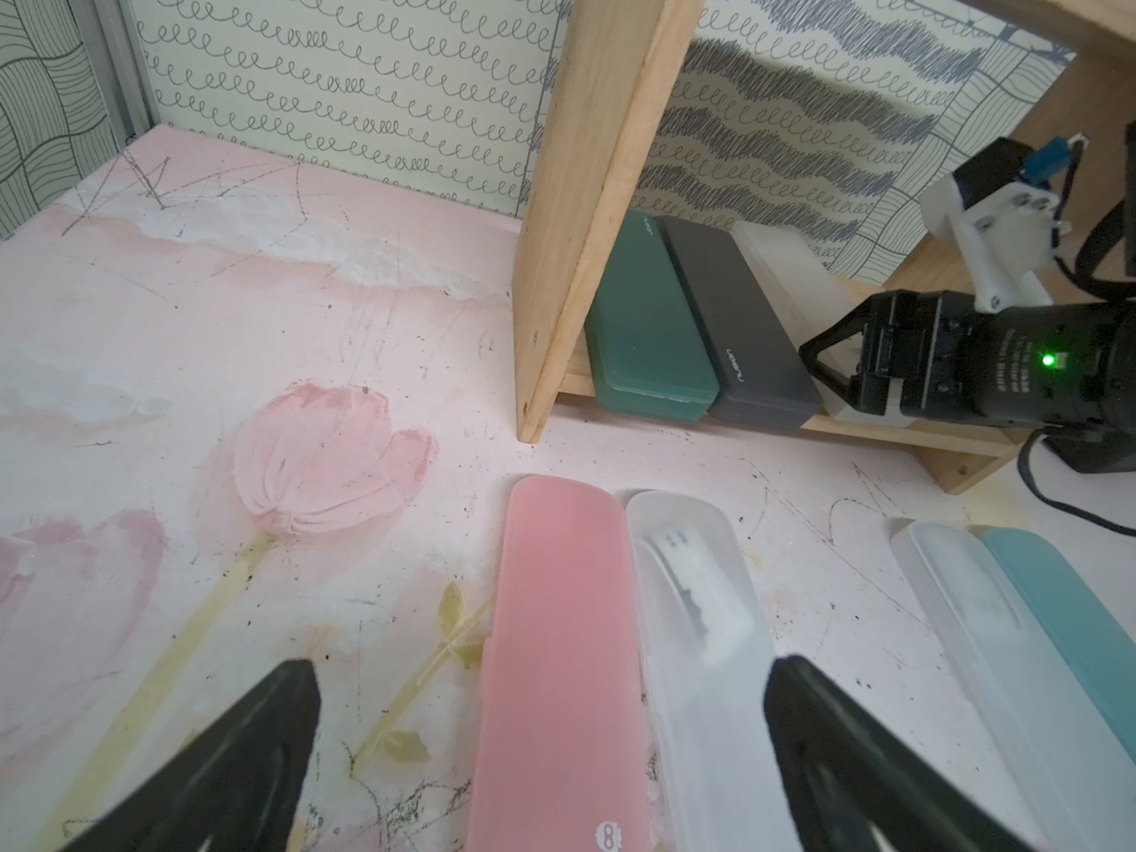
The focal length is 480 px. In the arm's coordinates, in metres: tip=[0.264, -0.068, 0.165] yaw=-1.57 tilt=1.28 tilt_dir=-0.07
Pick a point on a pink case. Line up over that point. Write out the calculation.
Pink case: pixel (558, 791)
Where the gripper would land: (456, 817)
Gap right in the picture ≈ 0.040 m
Gap up in the picture ≈ 0.007 m
Picture right, in the arm's axes = (cos(yaw), sin(yaw)) = (cos(-1.57), sin(-1.57)) = (0.001, -1.000)
Picture up, in the arm's axes = (-sin(yaw), cos(yaw)) = (1.000, 0.001)
Move = gap right × picture right + gap up × picture up = 0.040 × (0.001, -1.000) + 0.007 × (1.000, 0.001) = (0.007, -0.040) m
Goal = tip + move = (0.264, -0.068) + (0.007, -0.040) = (0.271, -0.108) m
Distance to move = √(0.007² + (-0.040)²) = 0.041 m
Lined up already (within 0.02 m)? 0.041 ≥ 0.02, so no
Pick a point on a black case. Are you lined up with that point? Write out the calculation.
Black case: pixel (771, 397)
Where the gripper would land: (456, 817)
Gap right in the picture ≈ 0.155 m
Gap up in the picture ≈ 0.178 m
Picture right, in the arm's axes = (cos(yaw), sin(yaw)) = (cos(-1.57), sin(-1.57)) = (0.001, -1.000)
Picture up, in the arm's axes = (-sin(yaw), cos(yaw)) = (1.000, 0.001)
Move = gap right × picture right + gap up × picture up = 0.155 × (0.001, -1.000) + 0.178 × (1.000, 0.001) = (0.178, -0.155) m
Goal = tip + move = (0.264, -0.068) + (0.178, -0.155) = (0.442, -0.223) m
Distance to move = √(0.178² + (-0.155)²) = 0.236 m
Lined up (within 0.02 m)? 0.236 ≥ 0.02, so no
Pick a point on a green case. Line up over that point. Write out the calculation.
Green case: pixel (647, 356)
Where the gripper would land: (456, 817)
Gap right in the picture ≈ 0.076 m
Gap up in the picture ≈ 0.188 m
Picture right, in the arm's axes = (cos(yaw), sin(yaw)) = (cos(-1.57), sin(-1.57)) = (0.001, -1.000)
Picture up, in the arm's axes = (-sin(yaw), cos(yaw)) = (1.000, 0.001)
Move = gap right × picture right + gap up × picture up = 0.076 × (0.001, -1.000) + 0.188 × (1.000, 0.001) = (0.188, -0.076) m
Goal = tip + move = (0.264, -0.068) + (0.188, -0.076) = (0.452, -0.144) m
Distance to move = √(0.188² + (-0.076)²) = 0.203 m
Lined up already (within 0.02 m)? 0.203 ≥ 0.02, so no
